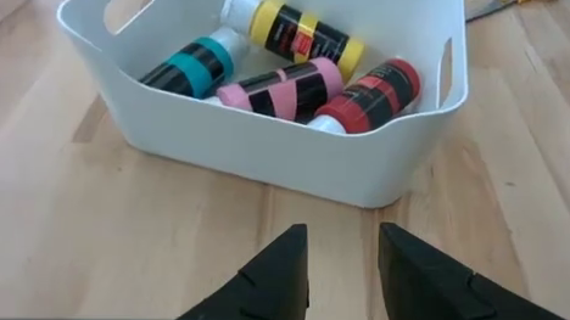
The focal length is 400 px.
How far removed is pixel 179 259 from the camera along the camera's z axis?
197 mm

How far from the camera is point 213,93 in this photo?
0.257 meters

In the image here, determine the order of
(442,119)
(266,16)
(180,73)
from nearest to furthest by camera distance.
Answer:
1. (442,119)
2. (180,73)
3. (266,16)

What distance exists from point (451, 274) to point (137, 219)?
17.7cm

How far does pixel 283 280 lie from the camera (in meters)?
0.071

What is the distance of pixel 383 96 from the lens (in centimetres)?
23.2

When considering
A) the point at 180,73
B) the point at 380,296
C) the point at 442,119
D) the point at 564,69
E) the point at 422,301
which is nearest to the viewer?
the point at 422,301

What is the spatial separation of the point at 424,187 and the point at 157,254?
154mm

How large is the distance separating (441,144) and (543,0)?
0.282 meters

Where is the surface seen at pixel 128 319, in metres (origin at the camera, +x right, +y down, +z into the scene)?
(-0.069, 0.071, 0.178)

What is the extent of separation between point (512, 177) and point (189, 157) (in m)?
0.200

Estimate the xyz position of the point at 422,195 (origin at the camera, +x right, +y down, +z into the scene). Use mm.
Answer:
(82, 21, 229)

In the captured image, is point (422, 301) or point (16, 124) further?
point (16, 124)

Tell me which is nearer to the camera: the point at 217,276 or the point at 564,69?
the point at 217,276

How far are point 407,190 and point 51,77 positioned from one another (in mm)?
252

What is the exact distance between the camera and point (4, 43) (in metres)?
0.307

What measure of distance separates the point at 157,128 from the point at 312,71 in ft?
0.312

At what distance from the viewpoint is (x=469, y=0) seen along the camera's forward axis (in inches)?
15.74

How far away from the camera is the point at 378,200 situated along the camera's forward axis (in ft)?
0.688

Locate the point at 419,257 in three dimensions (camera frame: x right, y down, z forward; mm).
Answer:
(28, 21, 81)

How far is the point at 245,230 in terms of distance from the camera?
20.9 cm

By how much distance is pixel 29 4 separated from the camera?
34.5 centimetres
